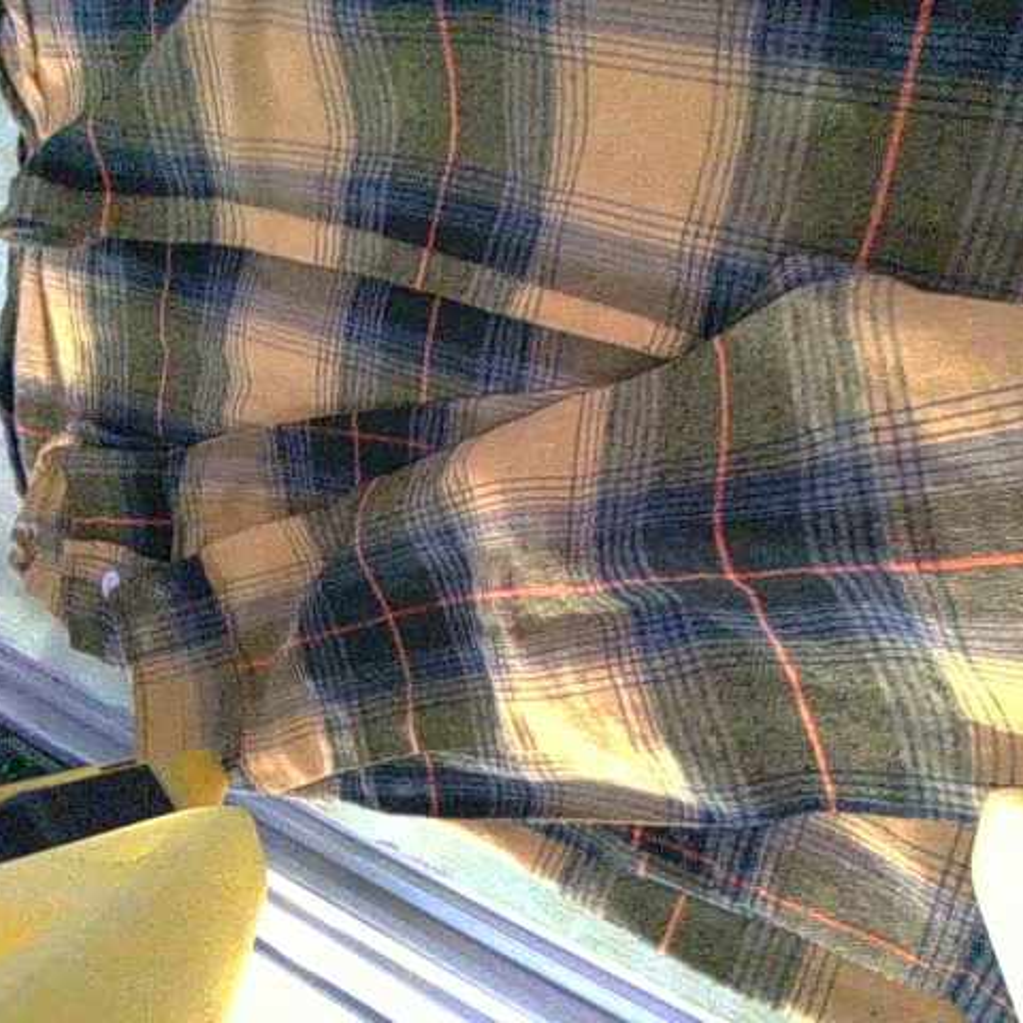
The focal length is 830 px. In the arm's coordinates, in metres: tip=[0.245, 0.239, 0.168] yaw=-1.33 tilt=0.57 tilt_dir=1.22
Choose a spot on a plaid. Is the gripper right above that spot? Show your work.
Plaid: at (768, 531)
Where the gripper would land: (845, 610)
Error right in the image ≈ -0.017 m
Error up in the image ≈ 0.019 m
Image right, in the arm's axes = (cos(yaw), sin(yaw)) = (cos(-1.33), sin(-1.33)) = (0.238, -0.971)
Image up, in the arm's axes = (-sin(yaw), cos(yaw)) = (0.971, 0.238)
Move = error right × image right + error up × image up = -0.017 × (0.238, -0.971) + 0.019 × (0.971, 0.238) = (0.014, 0.021) m
Target = tip + move = (0.245, 0.239) + (0.014, 0.021) = (0.259, 0.260) m
Length of the move = √(0.014² + 0.021²) = 0.025 m
Lined up (within 0.02 m)? 0.025 ≥ 0.02, so no
